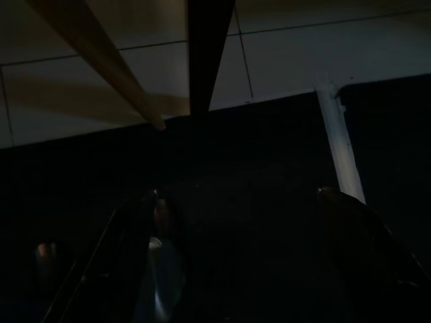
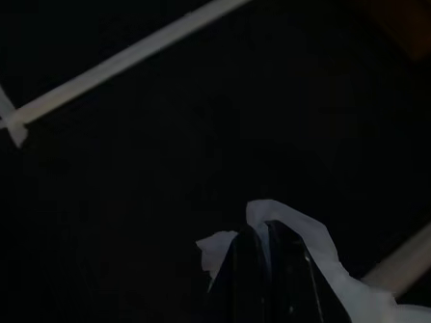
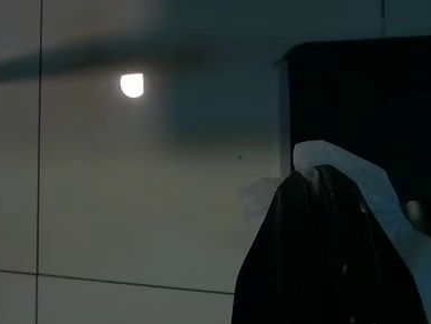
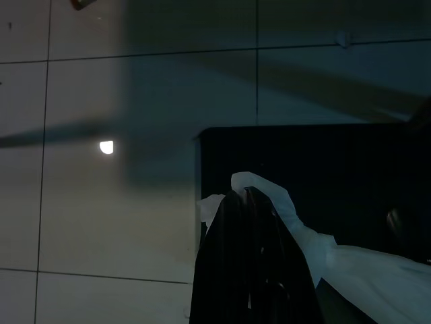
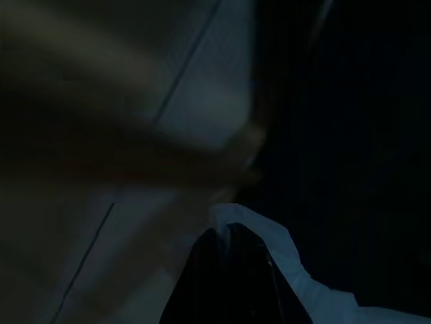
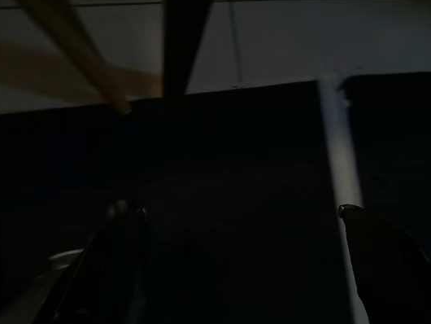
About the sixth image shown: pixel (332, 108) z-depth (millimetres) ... 723
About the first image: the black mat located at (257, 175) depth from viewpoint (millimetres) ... 680
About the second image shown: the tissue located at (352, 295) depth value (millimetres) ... 119
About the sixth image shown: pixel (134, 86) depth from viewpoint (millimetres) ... 638
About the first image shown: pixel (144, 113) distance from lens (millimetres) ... 530
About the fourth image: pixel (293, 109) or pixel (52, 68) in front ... pixel (293, 109)
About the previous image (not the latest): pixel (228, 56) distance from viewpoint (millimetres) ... 721
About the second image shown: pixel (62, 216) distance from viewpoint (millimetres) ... 680
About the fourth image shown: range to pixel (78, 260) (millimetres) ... 728
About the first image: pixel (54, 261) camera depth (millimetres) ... 605
